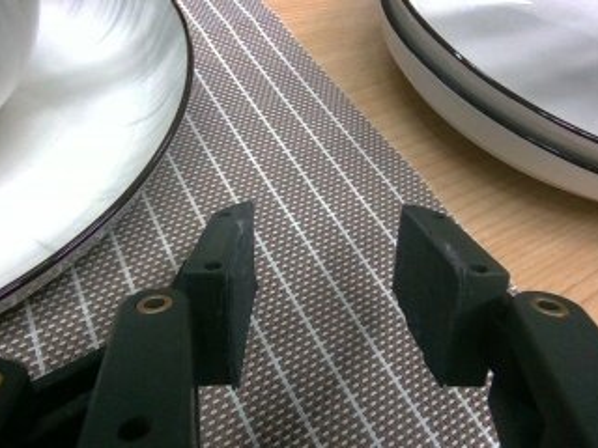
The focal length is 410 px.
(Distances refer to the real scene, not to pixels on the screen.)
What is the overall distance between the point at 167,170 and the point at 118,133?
0.061 feet

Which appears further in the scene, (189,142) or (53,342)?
(189,142)

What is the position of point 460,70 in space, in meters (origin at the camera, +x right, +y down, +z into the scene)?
(0.047, -0.045, 0.119)

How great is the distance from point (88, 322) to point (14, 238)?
30 millimetres

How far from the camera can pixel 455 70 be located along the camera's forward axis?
0.397ft

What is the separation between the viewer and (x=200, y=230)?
0.123 m

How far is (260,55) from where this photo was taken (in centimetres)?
17.5

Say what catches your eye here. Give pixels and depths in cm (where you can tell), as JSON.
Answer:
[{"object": "saucer", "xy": [34, 196], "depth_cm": 11.3}, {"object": "plate", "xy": [546, 103]}]

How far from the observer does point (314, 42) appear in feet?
0.614

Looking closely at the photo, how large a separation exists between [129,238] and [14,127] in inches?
2.15

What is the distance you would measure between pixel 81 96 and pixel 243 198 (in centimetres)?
6.7

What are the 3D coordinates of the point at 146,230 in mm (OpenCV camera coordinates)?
(-46, 2, 121)

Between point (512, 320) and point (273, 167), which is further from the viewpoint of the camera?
point (273, 167)

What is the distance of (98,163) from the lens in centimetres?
12.1

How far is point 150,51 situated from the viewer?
0.449 feet

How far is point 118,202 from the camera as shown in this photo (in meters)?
0.087

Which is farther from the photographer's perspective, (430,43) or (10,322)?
(430,43)

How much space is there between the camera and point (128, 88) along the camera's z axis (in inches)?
5.41
